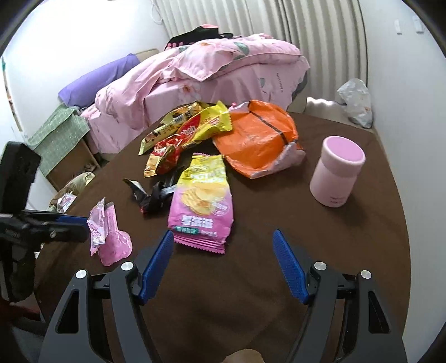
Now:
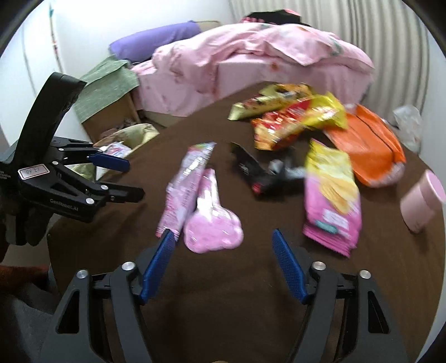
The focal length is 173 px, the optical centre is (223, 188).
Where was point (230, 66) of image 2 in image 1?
[154, 98]
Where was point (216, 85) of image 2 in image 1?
[148, 118]
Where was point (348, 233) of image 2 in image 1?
[213, 231]
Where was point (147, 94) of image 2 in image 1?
[99, 137]
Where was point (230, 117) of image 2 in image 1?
[139, 153]
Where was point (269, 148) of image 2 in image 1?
[155, 173]
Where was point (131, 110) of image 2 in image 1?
[89, 155]
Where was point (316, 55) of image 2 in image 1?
[217, 66]
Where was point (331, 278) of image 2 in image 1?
on the gripper
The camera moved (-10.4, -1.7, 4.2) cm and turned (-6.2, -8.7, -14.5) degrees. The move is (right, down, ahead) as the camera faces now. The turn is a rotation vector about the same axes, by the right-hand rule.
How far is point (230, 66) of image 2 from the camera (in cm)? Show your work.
Same point in image 1: (154, 98)
Lens distortion: too large to triangulate
Depth ≈ 49.0 cm
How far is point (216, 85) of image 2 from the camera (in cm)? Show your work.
Same point in image 1: (148, 118)
Lens distortion: too large to triangulate
Depth ≈ 59.5 cm
